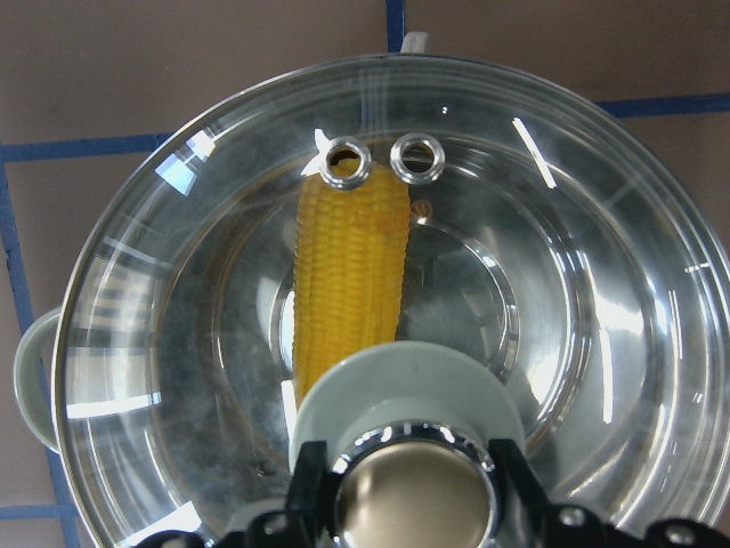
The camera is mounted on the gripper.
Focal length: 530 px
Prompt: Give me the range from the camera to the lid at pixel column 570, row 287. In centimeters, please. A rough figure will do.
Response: 26 centimeters

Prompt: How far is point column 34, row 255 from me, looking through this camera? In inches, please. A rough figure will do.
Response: 13 inches

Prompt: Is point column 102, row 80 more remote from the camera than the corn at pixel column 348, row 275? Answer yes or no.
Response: Yes

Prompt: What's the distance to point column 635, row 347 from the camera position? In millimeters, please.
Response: 222 millimeters

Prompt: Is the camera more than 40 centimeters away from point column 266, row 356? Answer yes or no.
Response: No

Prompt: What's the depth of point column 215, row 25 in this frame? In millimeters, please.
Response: 292 millimeters

